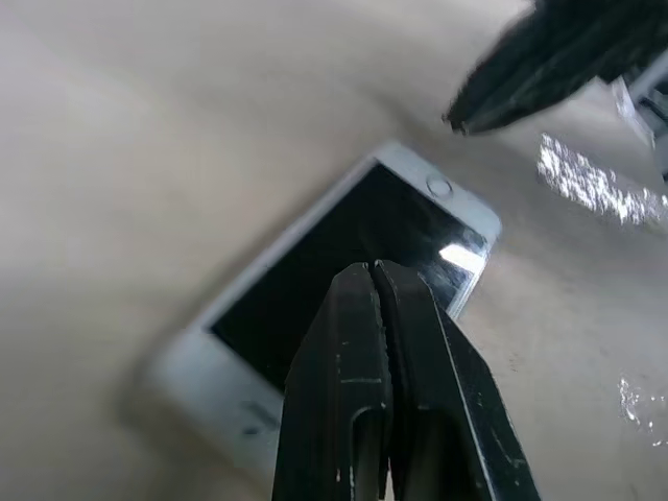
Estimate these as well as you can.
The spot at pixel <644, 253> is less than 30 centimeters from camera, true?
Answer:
Yes.
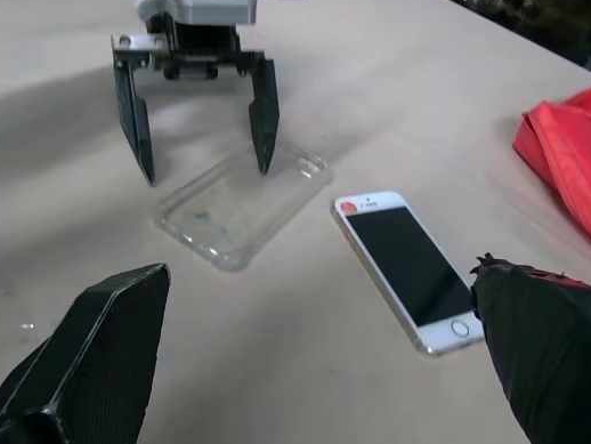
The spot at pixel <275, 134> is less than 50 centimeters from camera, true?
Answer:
Yes.
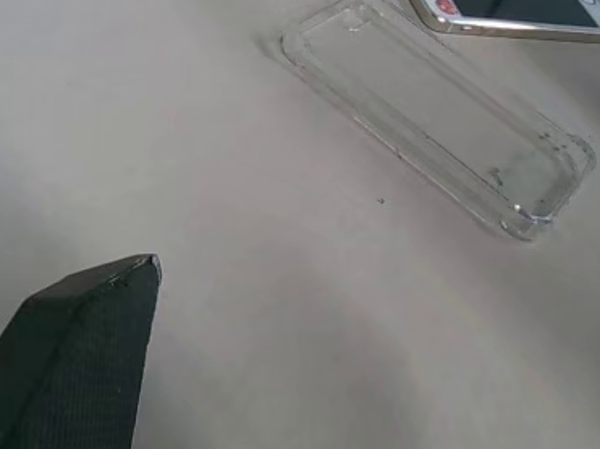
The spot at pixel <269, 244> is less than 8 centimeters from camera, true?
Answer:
No.
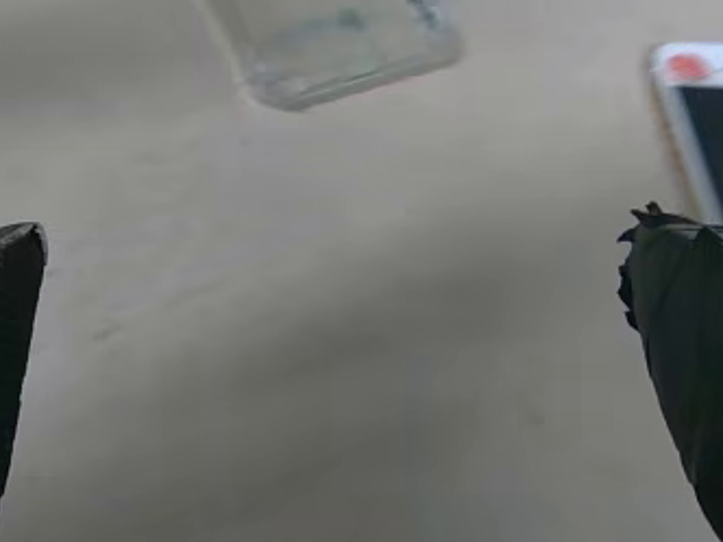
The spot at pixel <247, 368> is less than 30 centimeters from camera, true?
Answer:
Yes.
